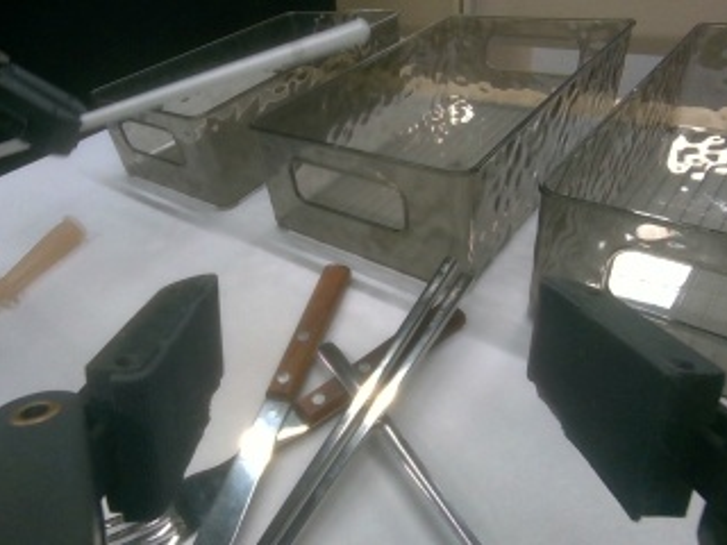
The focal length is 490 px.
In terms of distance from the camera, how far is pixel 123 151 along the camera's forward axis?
1.394 feet

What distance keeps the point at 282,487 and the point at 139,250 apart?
0.220 m

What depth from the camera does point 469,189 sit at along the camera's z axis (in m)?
0.237

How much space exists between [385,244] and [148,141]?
0.772 ft

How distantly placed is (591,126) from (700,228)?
0.221 meters

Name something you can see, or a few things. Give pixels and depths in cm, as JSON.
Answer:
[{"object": "wood-handled knife", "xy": [298, 350], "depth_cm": 24.3}]

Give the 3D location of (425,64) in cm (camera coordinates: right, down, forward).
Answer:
(5.5, -18.4, 44.1)

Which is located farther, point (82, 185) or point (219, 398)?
point (82, 185)

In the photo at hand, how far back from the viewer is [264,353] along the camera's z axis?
0.259m

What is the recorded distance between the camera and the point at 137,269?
33.0cm

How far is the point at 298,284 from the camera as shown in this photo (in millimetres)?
299

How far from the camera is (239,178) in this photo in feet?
1.236

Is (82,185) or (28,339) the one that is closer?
(28,339)

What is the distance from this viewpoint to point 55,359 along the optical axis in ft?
0.883

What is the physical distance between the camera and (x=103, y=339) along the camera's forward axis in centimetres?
27.9

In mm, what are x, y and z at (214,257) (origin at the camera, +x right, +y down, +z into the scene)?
(-102, -10, 330)

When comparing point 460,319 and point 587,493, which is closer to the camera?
point 587,493

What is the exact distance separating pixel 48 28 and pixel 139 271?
39.7 centimetres
